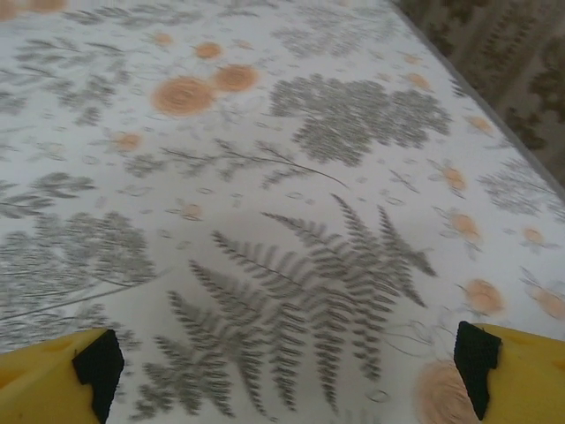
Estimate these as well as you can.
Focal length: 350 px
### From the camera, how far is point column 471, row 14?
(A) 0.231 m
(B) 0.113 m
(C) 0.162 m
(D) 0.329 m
(D) 0.329 m

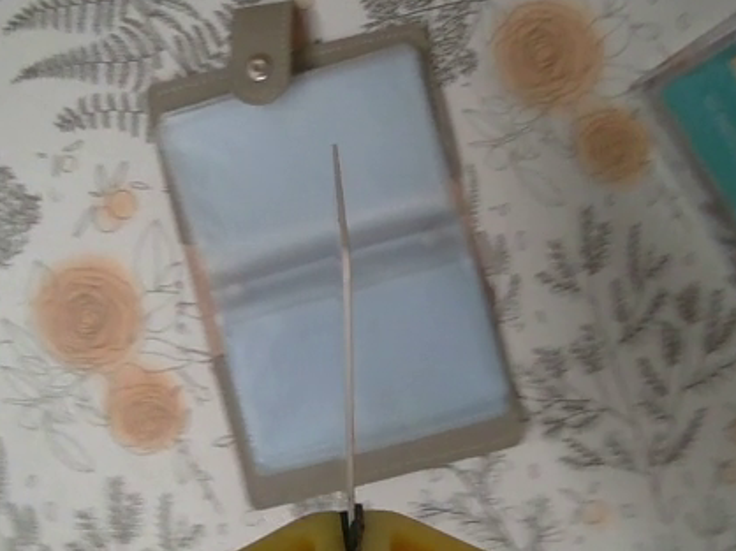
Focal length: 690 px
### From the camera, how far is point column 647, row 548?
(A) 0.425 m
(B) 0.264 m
(B) 0.264 m

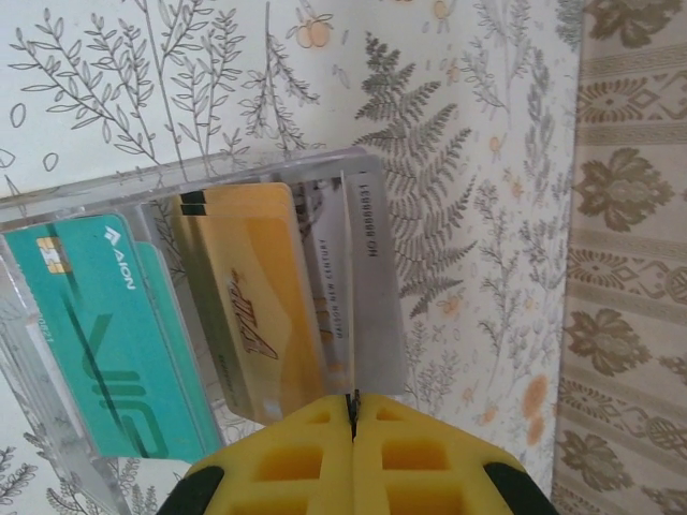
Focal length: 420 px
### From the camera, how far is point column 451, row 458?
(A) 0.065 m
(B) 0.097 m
(A) 0.065 m

